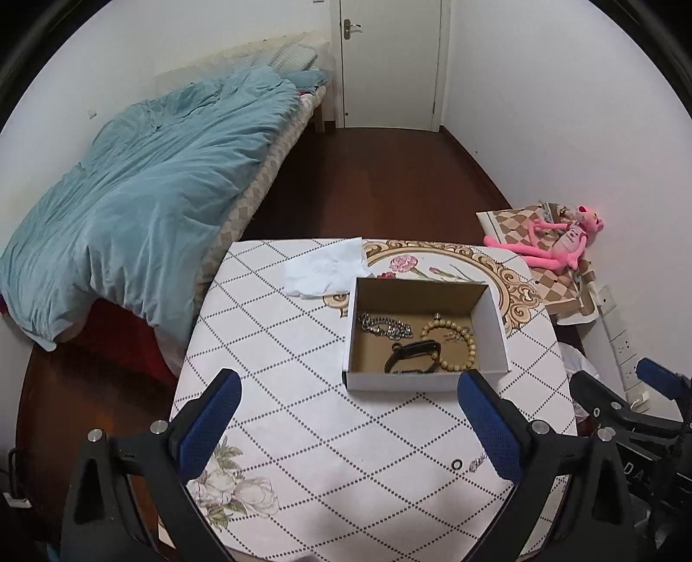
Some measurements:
distance from camera to point [386, 387]?

Approximately 11.1 inches.

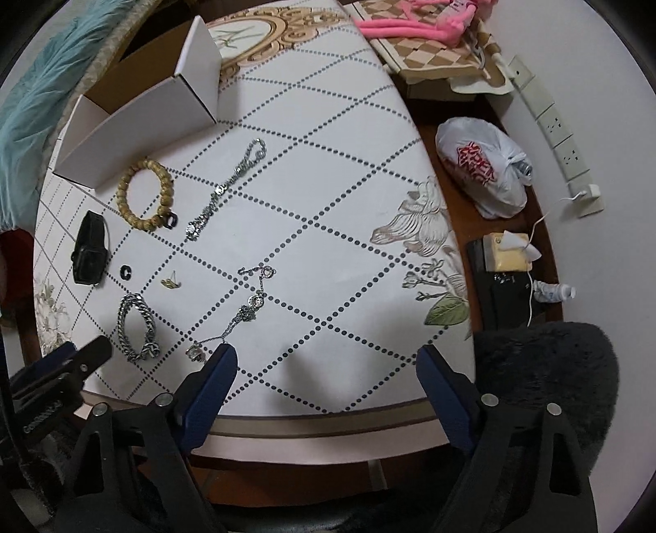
distance from camera to point [369, 68]?

Approximately 6.8 inches.

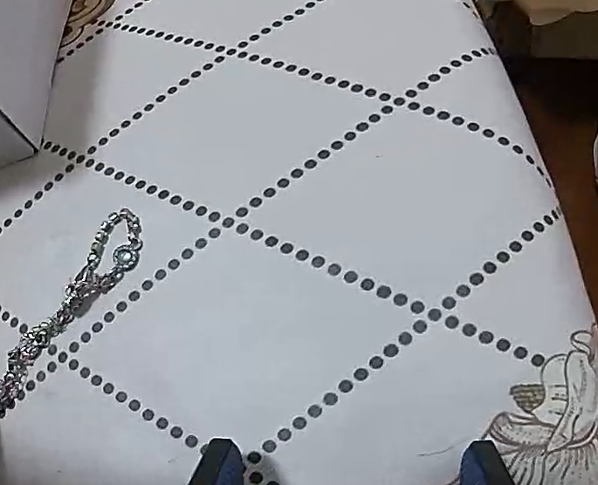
distance from camera to point [154, 362]?

Approximately 5.5 inches.

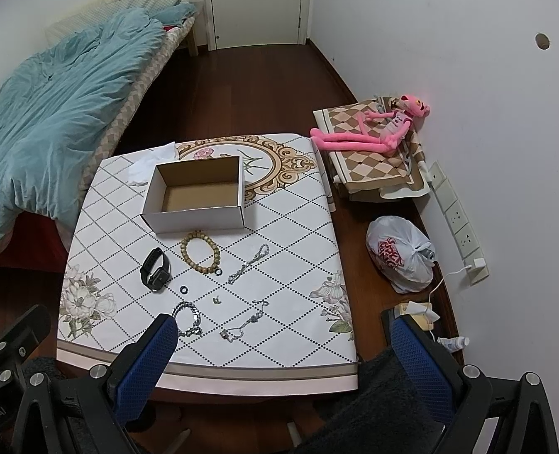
distance from camera to point [357, 191]?

Approximately 33.0 inches.

